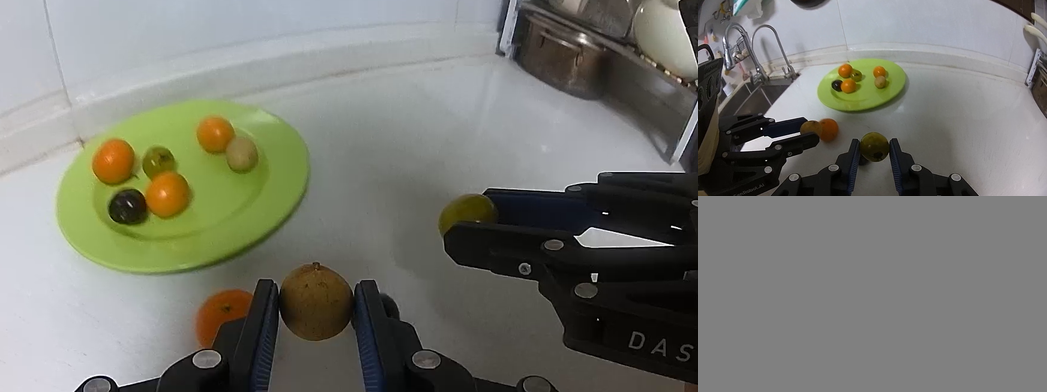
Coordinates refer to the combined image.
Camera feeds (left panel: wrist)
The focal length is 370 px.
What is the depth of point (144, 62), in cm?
34.8
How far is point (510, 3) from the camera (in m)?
0.575
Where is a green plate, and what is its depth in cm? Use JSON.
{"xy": [254, 210], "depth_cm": 26.2}
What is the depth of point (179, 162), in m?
0.312
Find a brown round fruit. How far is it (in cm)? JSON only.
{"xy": [315, 309], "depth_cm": 11.2}
